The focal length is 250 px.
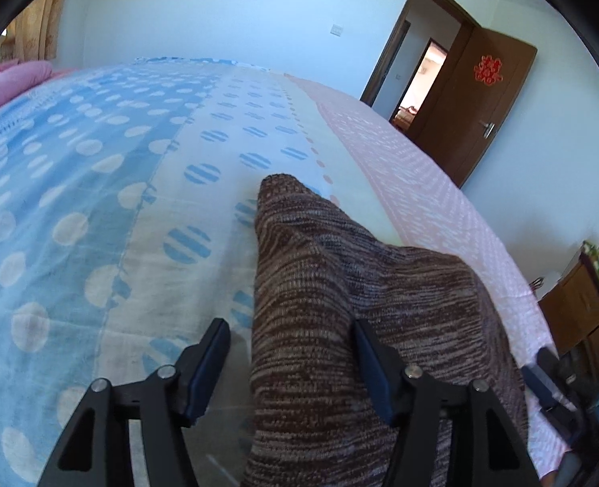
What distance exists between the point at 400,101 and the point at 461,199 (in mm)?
3886

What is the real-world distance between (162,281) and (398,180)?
1.062 feet

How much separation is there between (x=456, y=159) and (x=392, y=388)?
2.31 metres

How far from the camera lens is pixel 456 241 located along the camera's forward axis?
0.27 m

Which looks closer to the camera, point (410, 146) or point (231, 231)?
point (231, 231)

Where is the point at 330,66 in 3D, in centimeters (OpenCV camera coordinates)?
(26.1, -142.0, 157.9)

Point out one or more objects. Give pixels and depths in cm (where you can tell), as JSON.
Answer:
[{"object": "brown door", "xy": [467, 109], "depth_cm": 156.5}, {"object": "wooden cabinet", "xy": [575, 308]}, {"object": "brown striped knit garment", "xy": [335, 289], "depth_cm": 10.2}, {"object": "bedspread", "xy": [95, 189], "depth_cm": 13.3}]

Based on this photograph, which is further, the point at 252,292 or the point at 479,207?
the point at 479,207

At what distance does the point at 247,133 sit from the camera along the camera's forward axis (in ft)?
0.85

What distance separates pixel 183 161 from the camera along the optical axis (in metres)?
0.18

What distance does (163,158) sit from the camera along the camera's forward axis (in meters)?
0.18

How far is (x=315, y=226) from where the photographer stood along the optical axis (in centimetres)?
12.9

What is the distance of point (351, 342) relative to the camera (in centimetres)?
9.7

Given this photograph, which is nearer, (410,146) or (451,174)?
(410,146)

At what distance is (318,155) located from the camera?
0.910ft

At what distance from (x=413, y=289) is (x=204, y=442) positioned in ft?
0.45

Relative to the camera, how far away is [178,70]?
50.3 cm

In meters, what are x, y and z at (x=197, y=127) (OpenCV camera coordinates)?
(-0.111, -0.130, 0.235)
